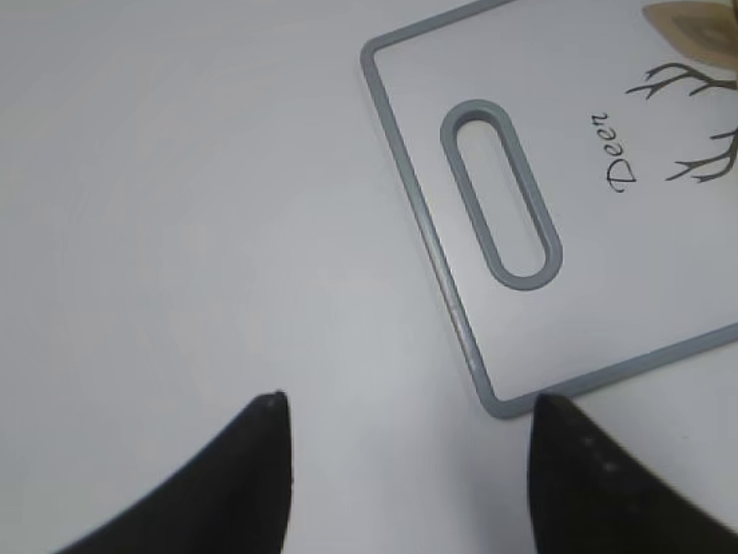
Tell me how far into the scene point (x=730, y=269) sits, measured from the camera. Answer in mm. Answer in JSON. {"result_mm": 330}
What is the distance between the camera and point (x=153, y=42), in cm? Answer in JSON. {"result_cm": 40.7}
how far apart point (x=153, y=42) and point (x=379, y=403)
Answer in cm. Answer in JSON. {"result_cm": 25.7}
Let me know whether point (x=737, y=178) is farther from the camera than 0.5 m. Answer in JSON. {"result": false}
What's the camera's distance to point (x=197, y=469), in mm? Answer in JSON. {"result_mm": 92}
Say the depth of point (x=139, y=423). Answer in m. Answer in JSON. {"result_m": 0.365}
